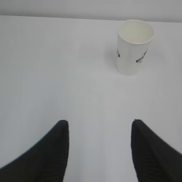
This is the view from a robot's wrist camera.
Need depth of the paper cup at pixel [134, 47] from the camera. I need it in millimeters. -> 392 mm
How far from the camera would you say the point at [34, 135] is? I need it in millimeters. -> 378 mm
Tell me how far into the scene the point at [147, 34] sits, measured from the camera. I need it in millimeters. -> 427 mm
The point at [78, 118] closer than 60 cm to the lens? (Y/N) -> Y
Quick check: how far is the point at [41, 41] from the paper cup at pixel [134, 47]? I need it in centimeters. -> 29.5 cm
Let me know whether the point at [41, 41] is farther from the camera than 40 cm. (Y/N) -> Y
